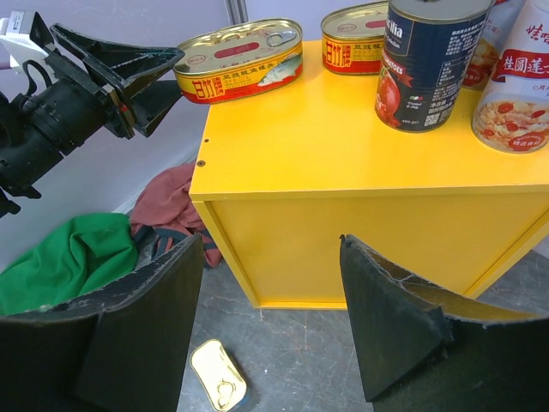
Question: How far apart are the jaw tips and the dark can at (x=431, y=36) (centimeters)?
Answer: 20.4 cm

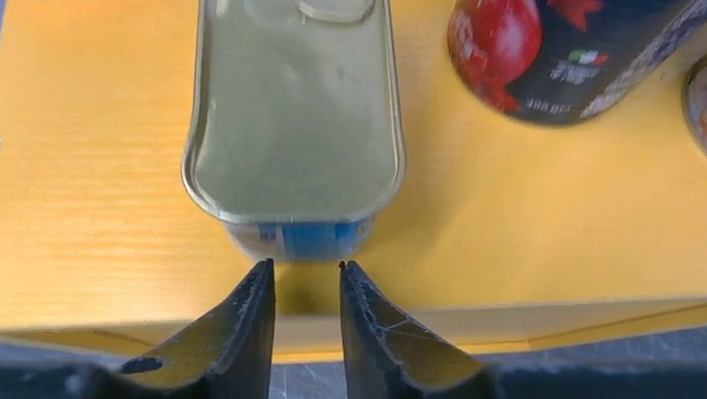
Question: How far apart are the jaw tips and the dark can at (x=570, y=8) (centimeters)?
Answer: 10.4 cm

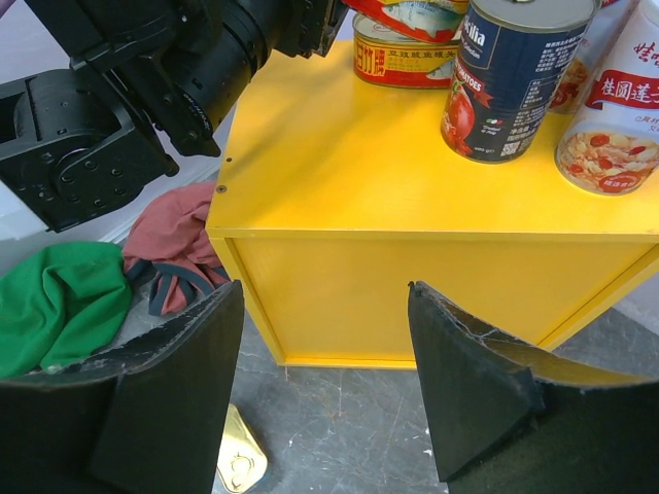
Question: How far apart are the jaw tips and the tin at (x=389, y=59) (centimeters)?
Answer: 26.8 cm

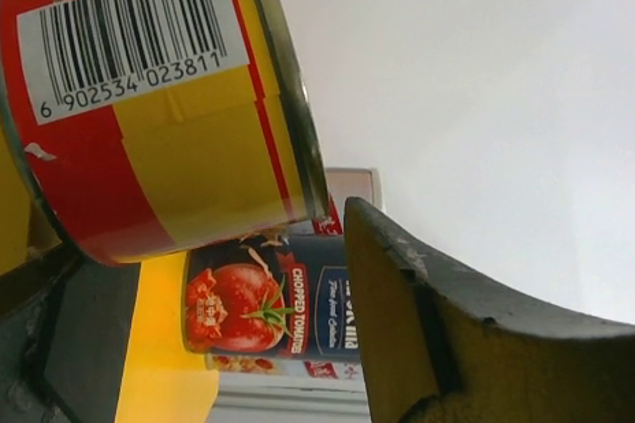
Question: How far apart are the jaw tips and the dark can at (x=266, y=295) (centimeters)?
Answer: 15.2 cm

